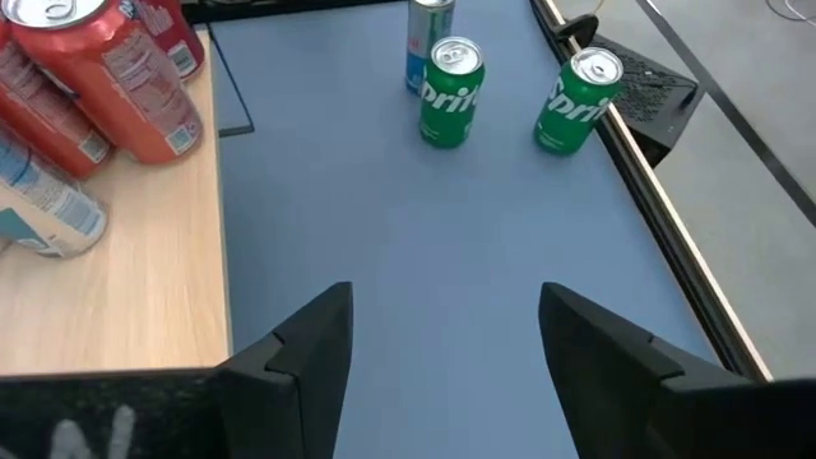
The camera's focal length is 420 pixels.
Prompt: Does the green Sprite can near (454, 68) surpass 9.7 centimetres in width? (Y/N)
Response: N

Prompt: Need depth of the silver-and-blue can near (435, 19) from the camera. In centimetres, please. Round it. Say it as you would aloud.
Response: forty-six centimetres

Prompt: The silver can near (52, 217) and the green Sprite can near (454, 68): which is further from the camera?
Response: the green Sprite can

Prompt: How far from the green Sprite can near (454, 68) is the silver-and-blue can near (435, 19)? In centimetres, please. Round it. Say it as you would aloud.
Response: nine centimetres

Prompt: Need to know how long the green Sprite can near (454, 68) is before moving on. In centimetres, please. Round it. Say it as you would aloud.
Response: thirteen centimetres

